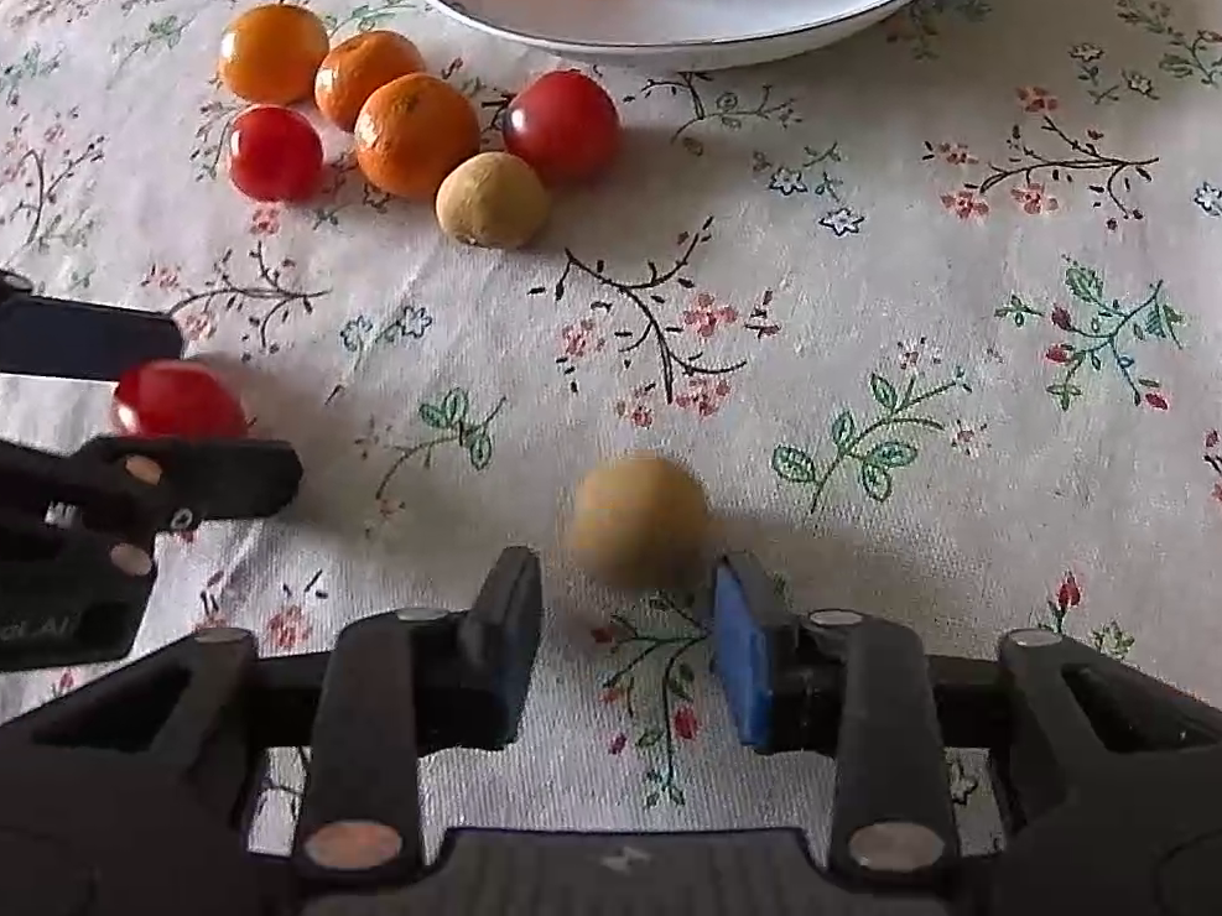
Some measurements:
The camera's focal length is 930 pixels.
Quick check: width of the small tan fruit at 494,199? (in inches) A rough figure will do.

about 1 inch

